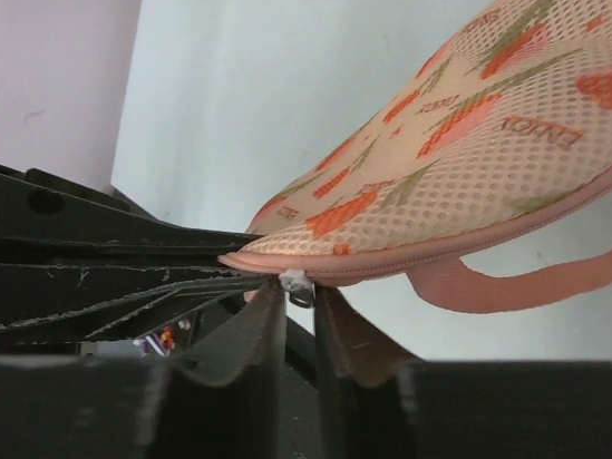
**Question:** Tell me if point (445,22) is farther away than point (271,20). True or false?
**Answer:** false

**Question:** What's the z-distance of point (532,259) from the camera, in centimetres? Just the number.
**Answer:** 25.8

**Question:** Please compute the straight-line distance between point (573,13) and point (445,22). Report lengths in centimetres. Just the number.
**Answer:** 17.9

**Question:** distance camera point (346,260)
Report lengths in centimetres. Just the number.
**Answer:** 11.8

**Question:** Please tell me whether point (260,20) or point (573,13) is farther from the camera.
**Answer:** point (260,20)

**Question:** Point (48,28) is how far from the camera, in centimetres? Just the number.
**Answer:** 64.6

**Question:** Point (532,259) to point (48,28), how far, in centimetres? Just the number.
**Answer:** 72.4

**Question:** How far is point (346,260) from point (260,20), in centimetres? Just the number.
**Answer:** 41.4

